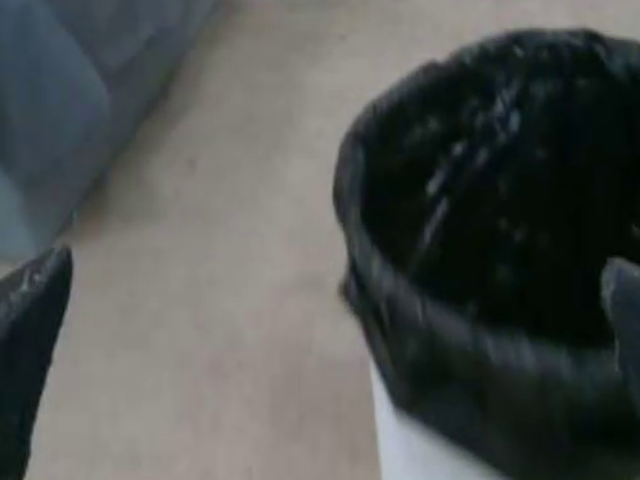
**dist the point at (95,461) to the point at (181,318)?
A) 8 cm B) 2 cm C) 16 cm D) 4 cm**
C

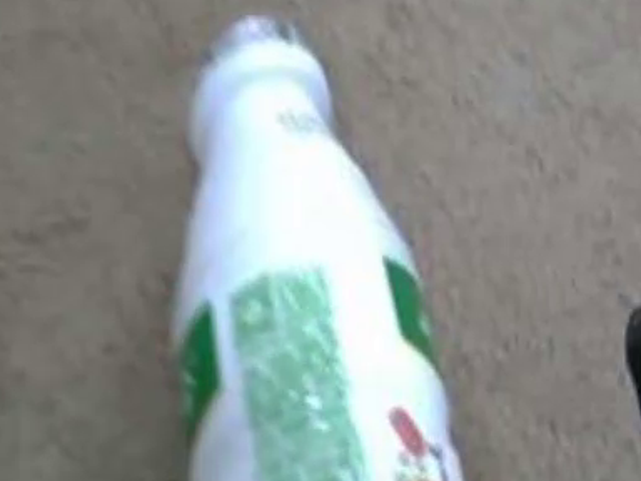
**dist the point at (478,154) to the point at (94,186)?
A) 1 cm B) 2 cm C) 5 cm D) 10 cm**
D

